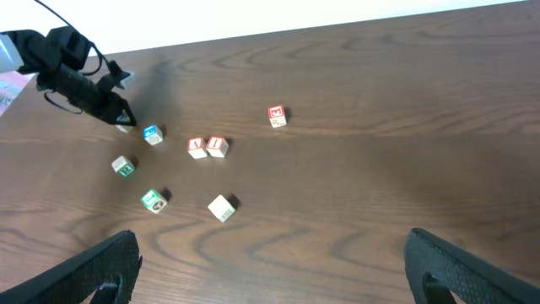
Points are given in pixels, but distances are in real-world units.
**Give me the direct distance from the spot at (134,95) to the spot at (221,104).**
11.0 inches

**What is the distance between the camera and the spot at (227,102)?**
25.3 inches

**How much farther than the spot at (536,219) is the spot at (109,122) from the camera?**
9.1 inches

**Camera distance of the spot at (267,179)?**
20.2 inches

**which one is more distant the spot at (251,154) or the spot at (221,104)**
The spot at (221,104)

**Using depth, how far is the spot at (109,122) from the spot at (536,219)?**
30.5 inches

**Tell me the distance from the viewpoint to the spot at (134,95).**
29.4 inches

